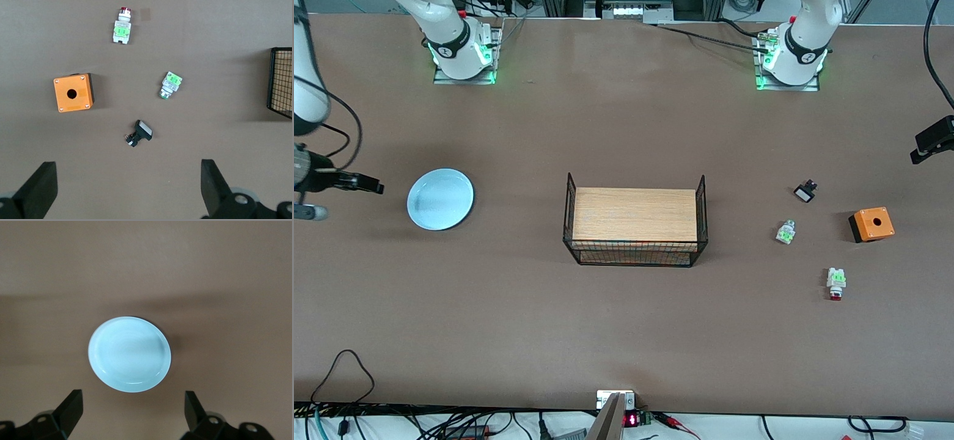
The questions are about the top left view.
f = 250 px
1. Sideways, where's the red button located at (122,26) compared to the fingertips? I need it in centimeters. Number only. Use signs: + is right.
-4.4
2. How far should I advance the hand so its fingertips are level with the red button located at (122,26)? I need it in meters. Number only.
0.418
